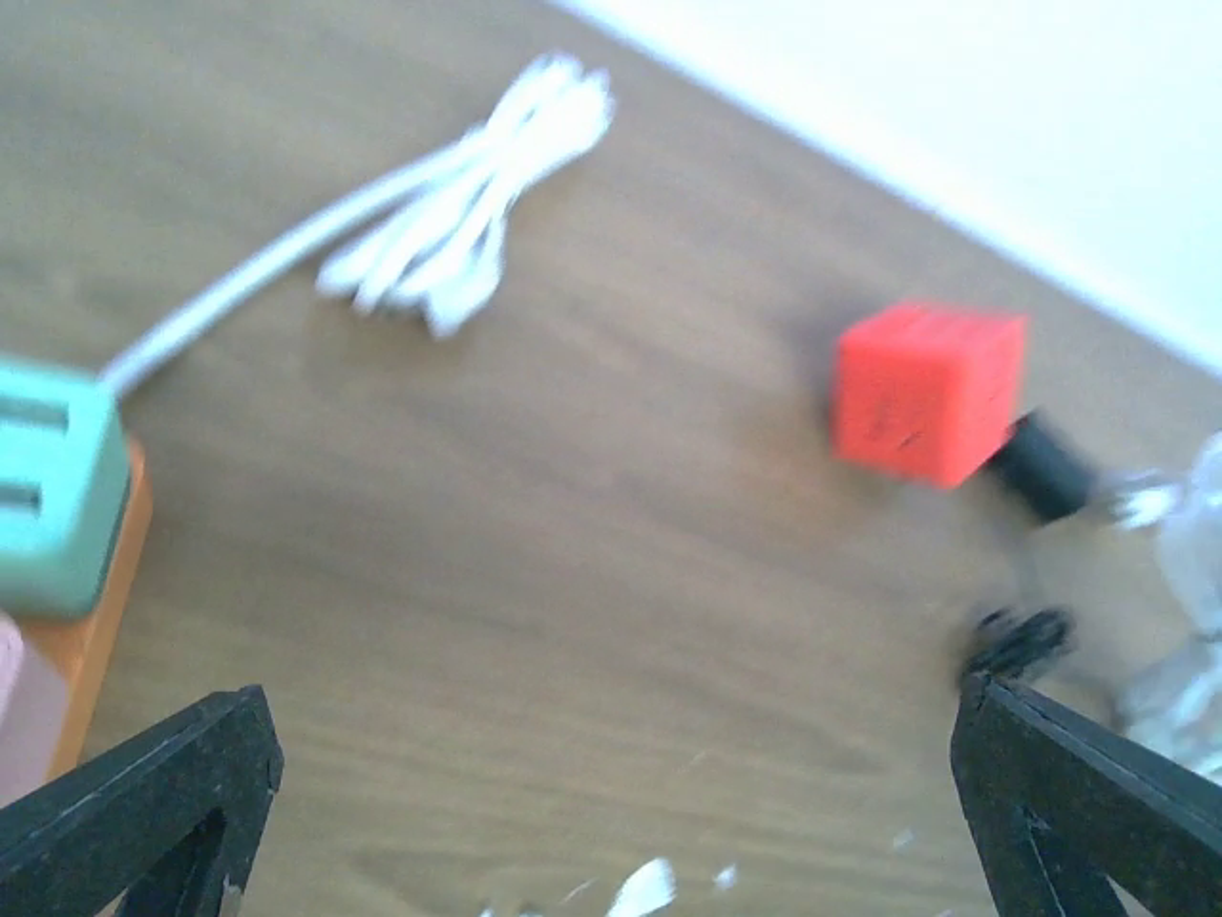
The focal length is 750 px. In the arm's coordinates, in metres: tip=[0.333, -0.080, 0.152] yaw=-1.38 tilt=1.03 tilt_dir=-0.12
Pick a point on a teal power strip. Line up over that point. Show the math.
Teal power strip: at (65, 467)
Going straight down, the gripper lands at: (383, 816)
Gap right in the image ≈ -0.083 m
Gap up in the image ≈ 0.055 m
Image right, in the arm's axes = (cos(yaw), sin(yaw)) = (cos(-1.38), sin(-1.38)) = (0.190, -0.982)
Image up, in the arm's axes = (-sin(yaw), cos(yaw)) = (0.982, 0.190)
Move = gap right × image right + gap up × image up = -0.083 × (0.190, -0.982) + 0.055 × (0.982, 0.190) = (0.038, 0.092) m
Goal = tip + move = (0.333, -0.080) + (0.038, 0.092) = (0.371, 0.012) m
Distance to move = √(0.038² + 0.092²) = 0.100 m
Lined up already (within 0.02 m)? 0.100 ≥ 0.02, so no
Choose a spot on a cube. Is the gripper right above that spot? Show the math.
Cube: at (927, 371)
Going straight down, the gripper lands at: (383, 816)
Gap right in the image ≈ 0.181 m
Gap up in the image ≈ 0.162 m
Image right, in the arm's axes = (cos(yaw), sin(yaw)) = (cos(-1.38), sin(-1.38)) = (0.190, -0.982)
Image up, in the arm's axes = (-sin(yaw), cos(yaw)) = (0.982, 0.190)
Move = gap right × image right + gap up × image up = 0.181 × (0.190, -0.982) + 0.162 × (0.982, 0.190) = (0.193, -0.147) m
Goal = tip + move = (0.333, -0.080) + (0.193, -0.147) = (0.526, -0.227) m
Distance to move = √(0.193² + (-0.147)²) = 0.243 m
Lined up (within 0.02 m)? 0.243 ≥ 0.02, so no
